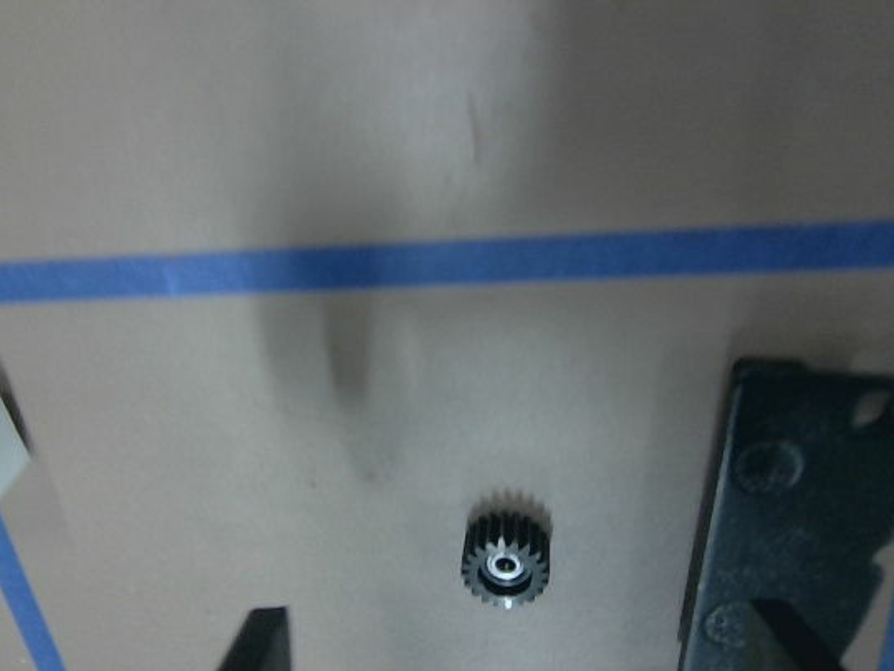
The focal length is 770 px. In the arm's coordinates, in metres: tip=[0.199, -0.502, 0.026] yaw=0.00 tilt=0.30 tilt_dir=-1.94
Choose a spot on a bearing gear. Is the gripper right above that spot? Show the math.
Bearing gear: pixel (505, 567)
Spot straight below the gripper: (517, 546)
Gap right in the picture ≈ -0.003 m
Gap up in the picture ≈ -0.008 m
Picture right, in the arm's axes = (cos(yaw), sin(yaw)) = (cos(0.00), sin(0.00)) = (1.000, 0.000)
Picture up, in the arm's axes = (-sin(yaw), cos(yaw)) = (0.000, 1.000)
Move = gap right × picture right + gap up × picture up = -0.003 × (1.000, 0.000) + (-0.008) × (0.000, 1.000) = (-0.003, -0.008) m
New position = tip + move = (0.199, -0.502) + (-0.003, -0.008) = (0.196, -0.510) m
Distance to move = √((-0.003)² + (-0.008)²) = 0.009 m
Lined up (within 0.02 m)? 0.009 < 0.02, so yes
